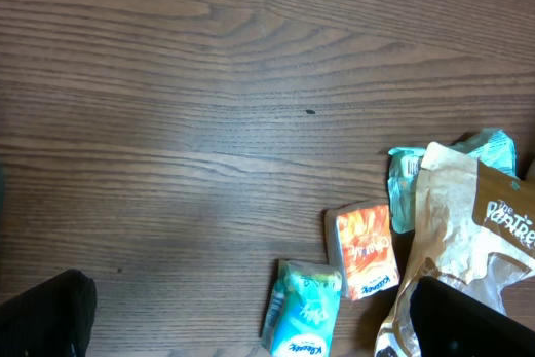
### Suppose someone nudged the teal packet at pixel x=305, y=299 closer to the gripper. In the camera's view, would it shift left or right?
Left.

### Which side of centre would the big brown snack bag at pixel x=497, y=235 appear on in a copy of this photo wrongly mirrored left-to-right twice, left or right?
Right.

